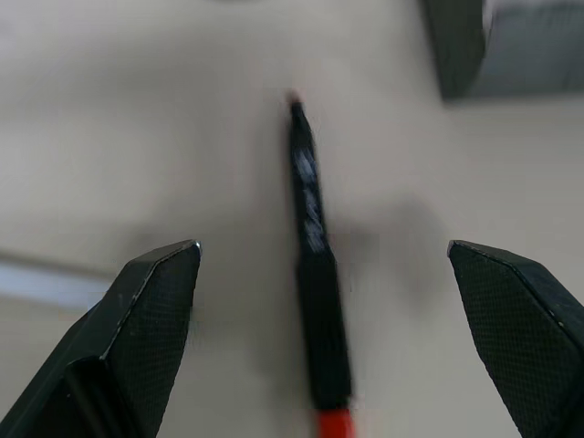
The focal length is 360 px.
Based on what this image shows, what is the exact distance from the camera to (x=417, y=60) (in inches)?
5.41

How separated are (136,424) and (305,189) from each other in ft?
0.253

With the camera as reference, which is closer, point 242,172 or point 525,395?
point 525,395

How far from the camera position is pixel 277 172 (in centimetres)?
12.3

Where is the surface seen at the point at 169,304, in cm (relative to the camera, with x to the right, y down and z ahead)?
(-2.6, 1.8, 7.7)

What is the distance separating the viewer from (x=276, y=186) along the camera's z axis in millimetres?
122

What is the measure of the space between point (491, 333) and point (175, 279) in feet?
0.238

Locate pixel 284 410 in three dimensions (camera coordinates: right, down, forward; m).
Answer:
(-0.002, 0.056, 0.105)

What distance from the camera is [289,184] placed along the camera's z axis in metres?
0.122

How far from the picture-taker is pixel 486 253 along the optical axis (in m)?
0.083

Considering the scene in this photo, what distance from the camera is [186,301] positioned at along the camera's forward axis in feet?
0.293

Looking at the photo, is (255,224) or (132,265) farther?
(255,224)

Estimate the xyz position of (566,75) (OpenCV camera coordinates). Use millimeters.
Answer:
(93, -49, 121)

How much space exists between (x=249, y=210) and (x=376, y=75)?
0.230 feet

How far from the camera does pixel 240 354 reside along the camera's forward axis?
10.7cm

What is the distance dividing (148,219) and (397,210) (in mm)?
81

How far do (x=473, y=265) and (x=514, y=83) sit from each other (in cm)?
7.4

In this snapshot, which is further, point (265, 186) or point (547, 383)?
point (265, 186)

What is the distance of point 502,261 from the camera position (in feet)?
0.249

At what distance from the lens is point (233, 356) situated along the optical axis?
10.6cm
